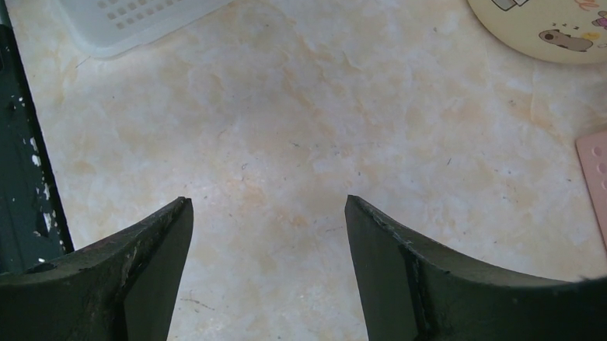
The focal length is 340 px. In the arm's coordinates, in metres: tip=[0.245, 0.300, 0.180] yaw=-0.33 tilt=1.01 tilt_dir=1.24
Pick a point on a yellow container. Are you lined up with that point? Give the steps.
Yellow container: pixel (539, 6)
Spot straight below the gripper: (272, 203)
Error right in the picture ≈ 0.202 m
Error up in the picture ≈ 0.147 m
Picture right, in the arm's axes = (cos(yaw), sin(yaw)) = (cos(-0.33), sin(-0.33)) = (0.946, -0.324)
Picture up, in the arm's axes = (-sin(yaw), cos(yaw)) = (0.324, 0.946)
Move = error right × picture right + error up × picture up = 0.202 × (0.946, -0.324) + 0.147 × (0.324, 0.946) = (0.239, 0.074) m
Goal = tip + move = (0.245, 0.300) + (0.239, 0.074) = (0.484, 0.374) m
Distance to move = √(0.239² + 0.074²) = 0.250 m
Lined up (within 0.02 m)? 0.250 ≥ 0.02, so no
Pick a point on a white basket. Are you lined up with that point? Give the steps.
White basket: pixel (127, 5)
Spot straight below the gripper: (272, 203)
Error right in the picture ≈ -0.131 m
Error up in the picture ≈ 0.177 m
Picture right, in the arm's axes = (cos(yaw), sin(yaw)) = (cos(-0.33), sin(-0.33)) = (0.946, -0.324)
Picture up, in the arm's axes = (-sin(yaw), cos(yaw)) = (0.324, 0.946)
Move = error right × picture right + error up × picture up = -0.131 × (0.946, -0.324) + 0.177 × (0.324, 0.946) = (-0.067, 0.210) m
Goal = tip + move = (0.245, 0.300) + (-0.067, 0.210) = (0.178, 0.510) m
Distance to move = √((-0.067)² + 0.210²) = 0.220 m
Lined up (within 0.02 m)? 0.220 ≥ 0.02, so no
